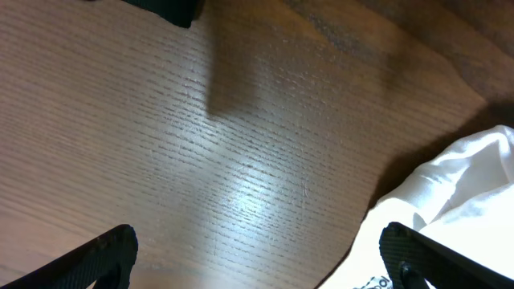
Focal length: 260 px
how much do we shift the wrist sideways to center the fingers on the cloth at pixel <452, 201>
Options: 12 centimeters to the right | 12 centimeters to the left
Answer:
12 centimeters to the right
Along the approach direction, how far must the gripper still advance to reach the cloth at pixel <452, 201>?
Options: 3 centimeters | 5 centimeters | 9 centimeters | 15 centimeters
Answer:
5 centimeters
